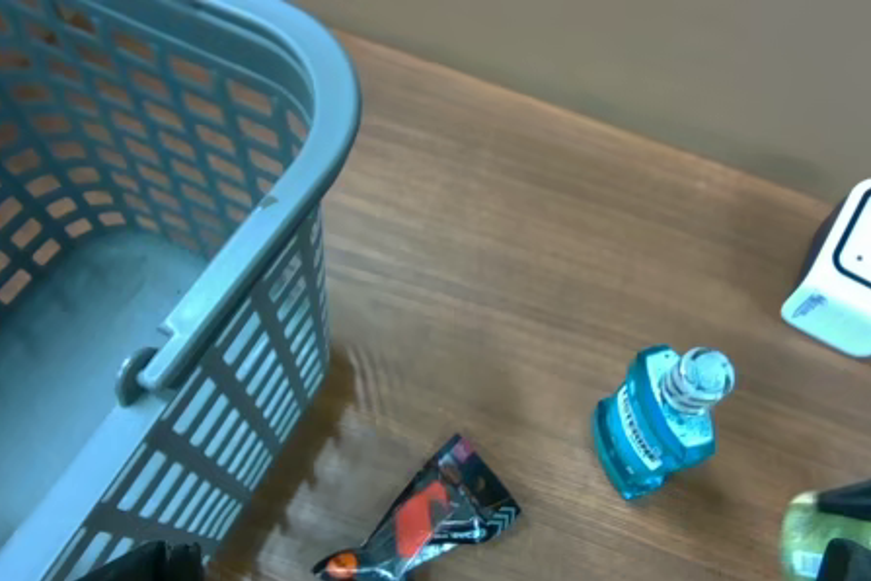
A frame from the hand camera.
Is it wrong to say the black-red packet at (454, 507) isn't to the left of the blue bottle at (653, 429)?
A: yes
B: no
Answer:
A
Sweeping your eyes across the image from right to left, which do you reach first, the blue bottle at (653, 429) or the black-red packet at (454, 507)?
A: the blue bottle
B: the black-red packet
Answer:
A
